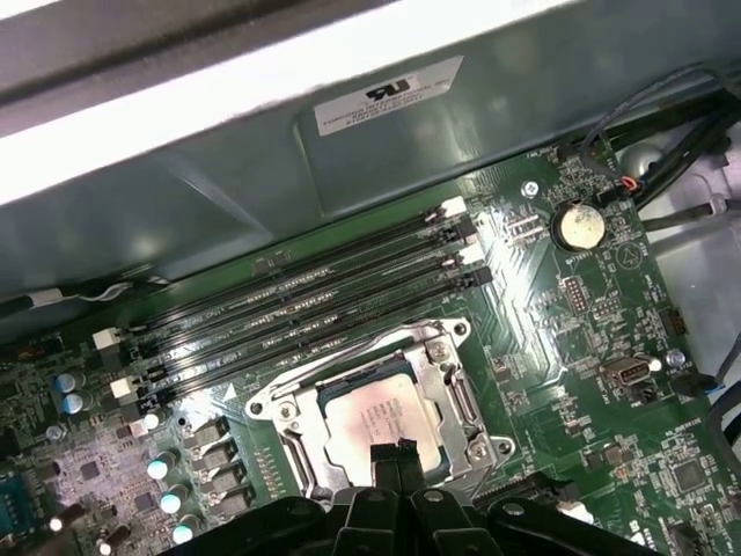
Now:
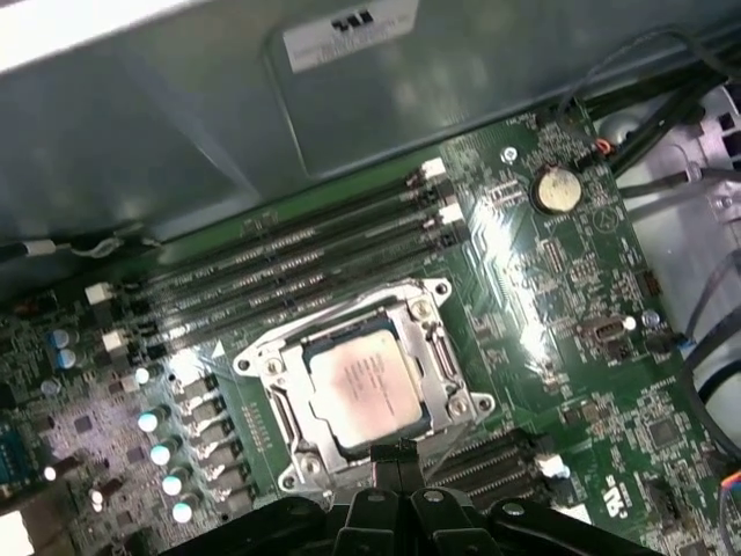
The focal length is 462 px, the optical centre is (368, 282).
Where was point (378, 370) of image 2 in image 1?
[395, 414]
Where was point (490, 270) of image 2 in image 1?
[510, 309]
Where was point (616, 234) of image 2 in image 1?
[640, 271]
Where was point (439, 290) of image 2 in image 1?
[458, 330]
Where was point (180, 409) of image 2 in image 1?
[190, 453]
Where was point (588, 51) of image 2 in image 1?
[617, 89]
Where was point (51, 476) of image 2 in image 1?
[57, 527]
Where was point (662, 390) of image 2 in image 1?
[687, 432]
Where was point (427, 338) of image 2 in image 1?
[446, 381]
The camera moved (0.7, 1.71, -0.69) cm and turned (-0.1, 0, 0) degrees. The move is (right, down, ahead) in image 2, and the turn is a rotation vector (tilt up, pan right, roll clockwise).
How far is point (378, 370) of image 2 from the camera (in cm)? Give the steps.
Match in image 1: (395, 414)
Lens distortion: small
With the camera's turn undone = (395, 414) rotated by (0.1, 0, 0) degrees = (395, 413)
Parallax in y = 413 − 370 = 43 px
Pixels from centre = 413 − 282 = 131 px
Depth = (focal length × move down − pixels from centre × move ahead) ÷ parallax = (462 × 1.71 − 131 × (-0.69)) ÷ 43 = (790.02 − (-90.39)) ÷ 43 = 880.41 ÷ 43 = 20.5 cm
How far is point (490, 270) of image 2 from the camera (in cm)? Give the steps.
Match in image 1: (510, 309)
Lens distortion: small
With the camera's turn undone = (510, 309) rotated by (0.1, 0, 0) degrees = (510, 308)
Parallax in y = 308 − 270 = 38 px
Pixels from centre = 308 − 282 = 26 px
Depth = (focal length × move down − pixels from centre × move ahead) ÷ parallax = (462 × 1.71 − 26 × (-0.69)) ÷ 38 = (790.02 − (-17.94)) ÷ 38 = 807.96 ÷ 38 = 21.3 cm
